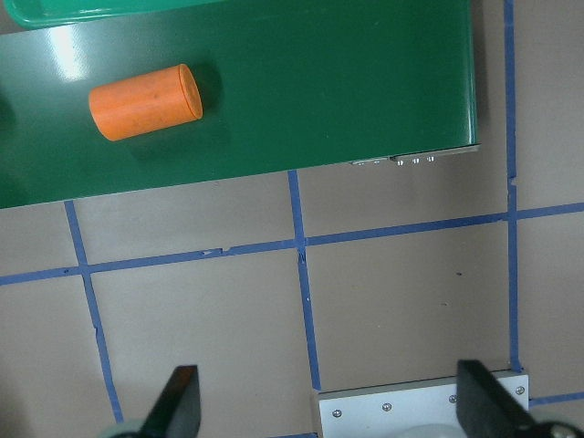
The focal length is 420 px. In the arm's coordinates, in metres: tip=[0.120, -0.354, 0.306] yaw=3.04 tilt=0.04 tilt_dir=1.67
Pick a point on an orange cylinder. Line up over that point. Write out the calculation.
Orange cylinder: at (142, 104)
Where the gripper would land: (303, 229)
Gap right in the picture ≈ -0.133 m
Gap up in the picture ≈ 0.127 m
Picture right, in the arm's axes = (cos(yaw), sin(yaw)) = (cos(3.04), sin(3.04)) = (-0.995, 0.101)
Picture up, in the arm's axes = (-sin(yaw), cos(yaw)) = (-0.101, -0.995)
Move = gap right × picture right + gap up × picture up = -0.133 × (-0.995, 0.101) + 0.127 × (-0.101, -0.995) = (0.120, -0.140) m
New position = tip + move = (0.120, -0.354) + (0.120, -0.140) = (0.240, -0.494) m
Distance to move = √(0.120² + (-0.140)²) = 0.184 m
Already lined up (within 0.02 m)? 0.184 ≥ 0.02, so no
